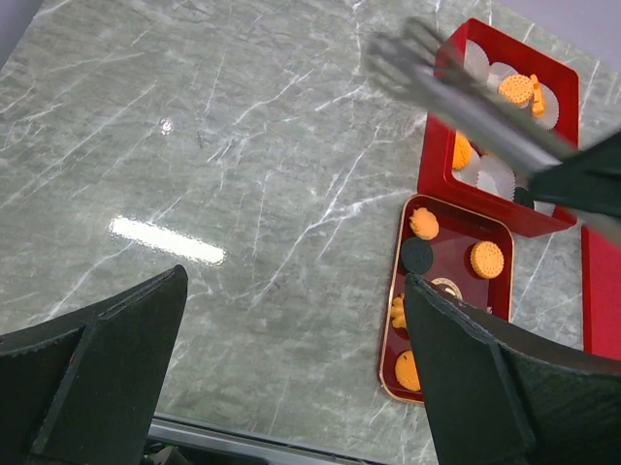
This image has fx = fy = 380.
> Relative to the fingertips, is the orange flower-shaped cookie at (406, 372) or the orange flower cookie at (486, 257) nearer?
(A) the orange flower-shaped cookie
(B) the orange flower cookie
A
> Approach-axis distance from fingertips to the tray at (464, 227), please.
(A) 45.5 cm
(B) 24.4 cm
B
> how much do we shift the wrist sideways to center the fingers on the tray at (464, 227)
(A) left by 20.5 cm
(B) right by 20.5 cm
B
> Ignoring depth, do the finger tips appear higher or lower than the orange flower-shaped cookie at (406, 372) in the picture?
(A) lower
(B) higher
B
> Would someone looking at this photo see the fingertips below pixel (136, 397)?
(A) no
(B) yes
A
